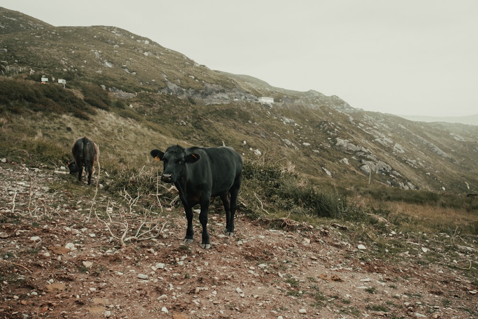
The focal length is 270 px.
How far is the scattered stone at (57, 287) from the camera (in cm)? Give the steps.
Opposite edges: (46, 288), (66, 287)
Real span ~ 33.3 cm
Apparent span = sqrt((66 - 46)**2 + (288 - 287)**2) = 20 px
Distance = focal length * real span / apparent span = 270 * 33.3 / 20 = 449.6 cm
